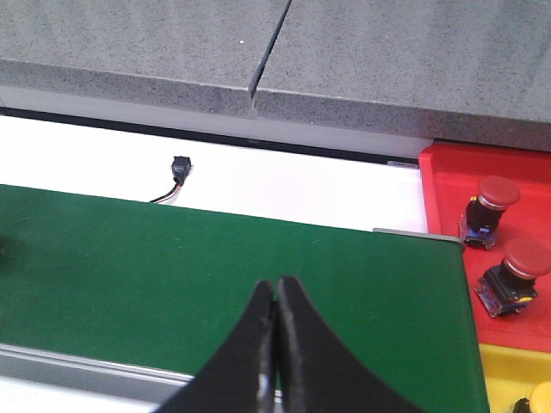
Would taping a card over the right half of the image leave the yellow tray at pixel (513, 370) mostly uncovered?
no
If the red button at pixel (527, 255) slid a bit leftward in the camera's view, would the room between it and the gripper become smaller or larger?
smaller
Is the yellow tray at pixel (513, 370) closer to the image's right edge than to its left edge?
yes
